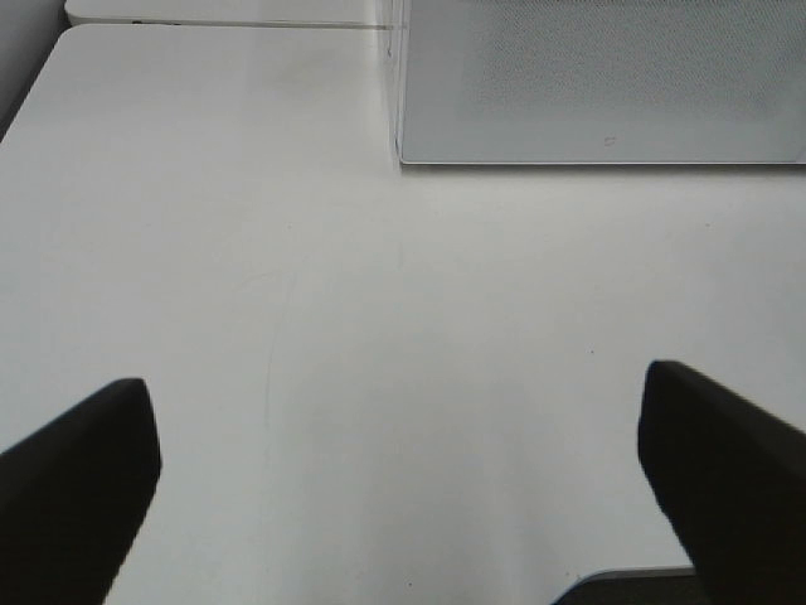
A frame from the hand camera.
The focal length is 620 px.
Input: Do you know how far the fingertips are from the microwave at (496, 81)? A rough figure will do.
Output: 40 cm
